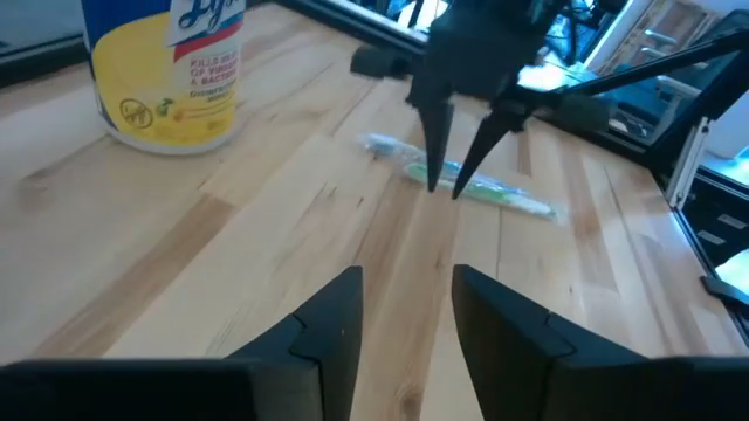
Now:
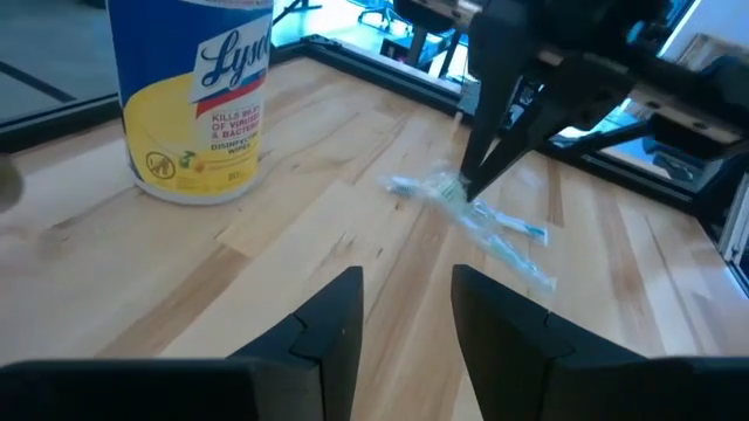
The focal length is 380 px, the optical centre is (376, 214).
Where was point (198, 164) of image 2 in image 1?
[176, 112]
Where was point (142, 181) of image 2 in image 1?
[116, 131]
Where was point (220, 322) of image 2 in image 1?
[213, 267]
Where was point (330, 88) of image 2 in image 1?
[302, 36]
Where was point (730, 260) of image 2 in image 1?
[675, 206]
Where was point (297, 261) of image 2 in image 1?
[282, 209]
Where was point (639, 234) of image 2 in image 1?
[598, 183]
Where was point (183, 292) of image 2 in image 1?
[172, 240]
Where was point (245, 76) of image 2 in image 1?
[223, 19]
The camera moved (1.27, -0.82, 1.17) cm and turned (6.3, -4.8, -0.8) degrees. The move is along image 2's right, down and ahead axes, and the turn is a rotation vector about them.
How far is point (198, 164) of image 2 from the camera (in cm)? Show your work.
Same point in image 1: (176, 112)
Lens distortion: small
Without the rotation = (176, 112) rotated by (-6.3, 4.8, 0.8) degrees = (220, 156)
Parallax in x = 220 - 198 = 22 px
Pixels from centre = 220 - 376 = -156 px
Depth = (focal length × move right - pixels from centre × move ahead) / parallax = (380 × 1.27 - (-156) × 1.17) / 22 = (482.6 - (-182.52)) / 22 = 665.12 / 22 = 30.2 cm
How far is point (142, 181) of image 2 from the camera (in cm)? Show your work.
Same point in image 1: (116, 131)
Lens distortion: small
Without the rotation = (116, 131) rotated by (-6.3, 4.8, 0.8) degrees = (165, 174)
Parallax in x = 165 - 142 = 23 px
Pixels from centre = 165 - 376 = -211 px
Depth = (focal length × move right - pixels from centre × move ahead) / parallax = (380 × 1.27 - (-211) × 1.17) / 23 = (482.6 - (-246.87)) / 23 = 729.47 / 23 = 31.7 cm
